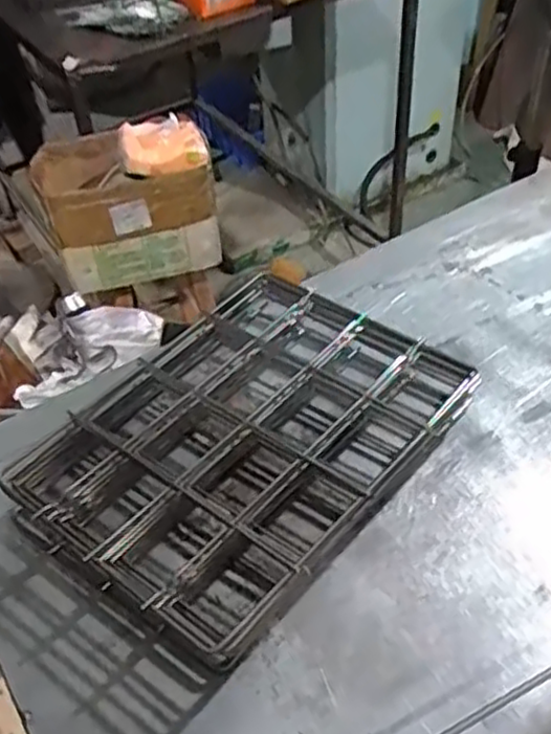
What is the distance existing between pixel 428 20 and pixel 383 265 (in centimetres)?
186.5

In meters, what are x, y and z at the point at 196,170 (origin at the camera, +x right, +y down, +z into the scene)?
(-0.132, -0.319, 1.269)

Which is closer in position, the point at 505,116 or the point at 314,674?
the point at 314,674

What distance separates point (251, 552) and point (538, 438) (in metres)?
0.256

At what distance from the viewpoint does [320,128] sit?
7.773 feet

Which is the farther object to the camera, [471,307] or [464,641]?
[471,307]

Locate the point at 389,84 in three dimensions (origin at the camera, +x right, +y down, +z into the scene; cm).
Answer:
(31.6, -78.6, 223.5)

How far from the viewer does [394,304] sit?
75.6 cm

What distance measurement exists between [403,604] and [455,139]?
2.405 meters

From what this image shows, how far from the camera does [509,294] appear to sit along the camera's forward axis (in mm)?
754

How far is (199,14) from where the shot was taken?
1.569 metres

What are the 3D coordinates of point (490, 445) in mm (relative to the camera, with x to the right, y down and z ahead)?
(175, 65, 614)

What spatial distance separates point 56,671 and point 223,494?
183 mm

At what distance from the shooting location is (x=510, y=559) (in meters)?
0.533

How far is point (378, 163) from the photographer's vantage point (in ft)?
7.901

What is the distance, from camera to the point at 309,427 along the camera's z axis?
64.6 cm

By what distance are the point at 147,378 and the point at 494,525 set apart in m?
0.305

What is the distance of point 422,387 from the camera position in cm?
65.9

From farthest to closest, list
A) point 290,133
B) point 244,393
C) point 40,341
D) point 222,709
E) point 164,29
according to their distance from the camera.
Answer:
1. point 290,133
2. point 164,29
3. point 40,341
4. point 244,393
5. point 222,709

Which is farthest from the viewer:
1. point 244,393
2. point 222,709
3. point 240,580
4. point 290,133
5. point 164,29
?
point 290,133

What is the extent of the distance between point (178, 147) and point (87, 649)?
93.0 cm

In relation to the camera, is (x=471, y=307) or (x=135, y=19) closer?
(x=471, y=307)

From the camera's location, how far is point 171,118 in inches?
48.41
